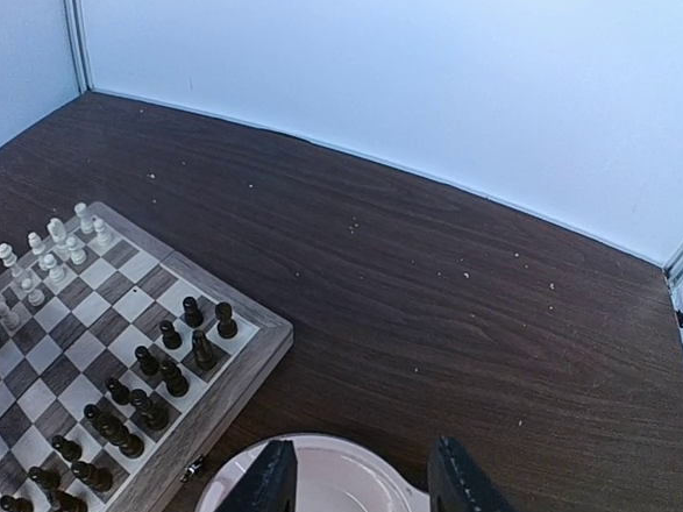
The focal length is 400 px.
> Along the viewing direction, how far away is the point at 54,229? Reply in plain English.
The camera is separated from the point at 54,229 by 31.7cm.
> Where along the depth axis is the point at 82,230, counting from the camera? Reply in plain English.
The point at 82,230 lies at roughly 36.1cm from the camera.
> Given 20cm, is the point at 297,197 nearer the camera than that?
nope
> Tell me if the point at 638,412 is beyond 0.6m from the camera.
nope
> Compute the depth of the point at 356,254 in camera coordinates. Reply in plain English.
From the viewpoint of this photo, the point at 356,254 is 42.1cm away.
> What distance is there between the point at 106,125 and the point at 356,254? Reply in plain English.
The vector from the point at 106,125 to the point at 356,254 has a length of 48.9cm.
